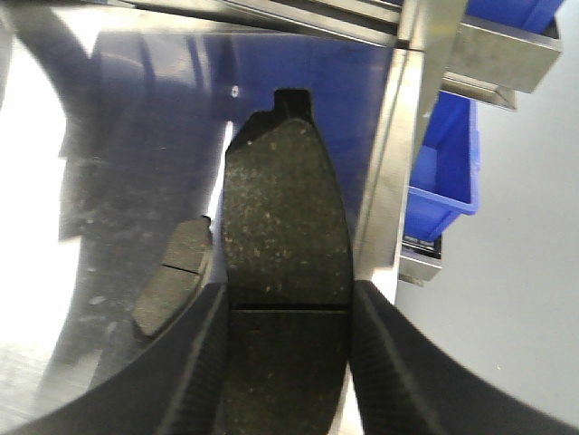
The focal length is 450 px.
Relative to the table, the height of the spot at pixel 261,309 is 19.6 cm.
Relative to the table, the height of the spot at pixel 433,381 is 23.4 cm.
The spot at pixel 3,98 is 0.0 cm above the table.
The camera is 31.1 cm above the table.
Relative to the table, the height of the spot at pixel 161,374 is 22.9 cm.
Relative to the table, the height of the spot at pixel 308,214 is 21.3 cm.
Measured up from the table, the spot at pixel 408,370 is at 23.2 cm.
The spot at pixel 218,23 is 0.0 cm above the table.
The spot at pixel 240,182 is 21.9 cm above the table.
